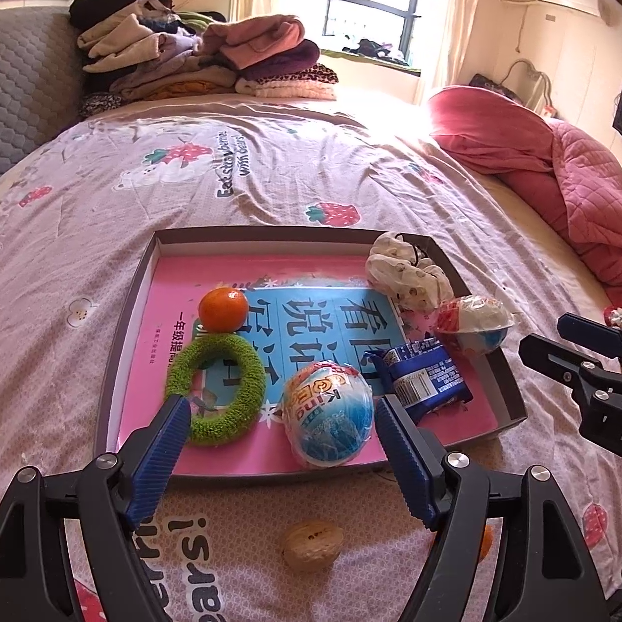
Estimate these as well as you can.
Input: To place the shallow box tray at pixel [127, 320] at the walnut, would a person move it down or up in the picture?
Output: down
Input: Toward which side of the frame must the tangerine be moved to get to the shallow box tray at pixel [127, 320]? Say left or right.
Output: left
Input: To get the Kinder egg onto the tangerine, is the required image direction down or up?
Output: up
Input: Is the blue snack packet to the right of the tangerine or to the left of it, in the image?
Output: right
Input: For a robot that picked up the tangerine, which way would it carry it to reach the Kinder egg, left or right in the frame?
Output: right
